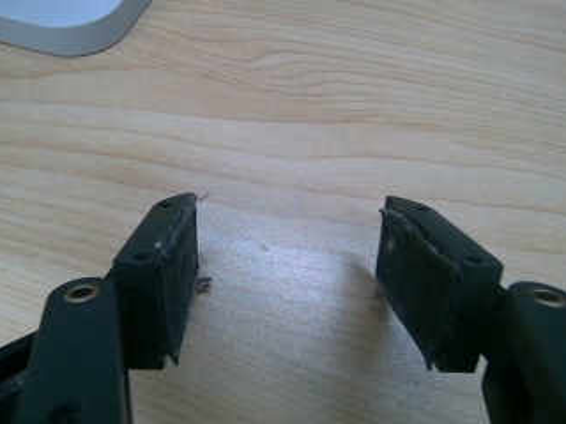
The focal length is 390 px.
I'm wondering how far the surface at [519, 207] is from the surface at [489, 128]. about 3.4 cm
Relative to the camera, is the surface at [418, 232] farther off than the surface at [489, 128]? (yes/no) no
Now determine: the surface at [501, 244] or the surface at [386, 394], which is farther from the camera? the surface at [501, 244]
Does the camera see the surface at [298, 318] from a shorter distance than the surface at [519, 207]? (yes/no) yes
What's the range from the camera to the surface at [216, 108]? about 13.7 cm
